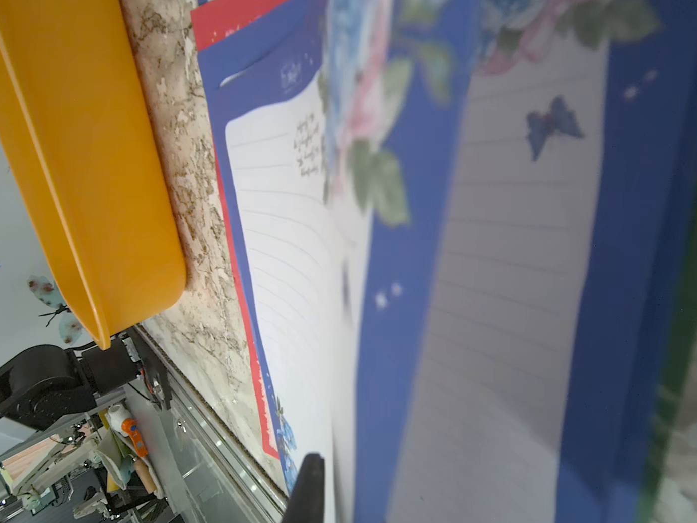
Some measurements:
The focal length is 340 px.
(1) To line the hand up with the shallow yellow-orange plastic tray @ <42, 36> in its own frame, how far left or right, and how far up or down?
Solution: left 15.1 cm, up 11.7 cm
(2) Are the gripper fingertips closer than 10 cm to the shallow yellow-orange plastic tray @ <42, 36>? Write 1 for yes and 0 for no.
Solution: 0
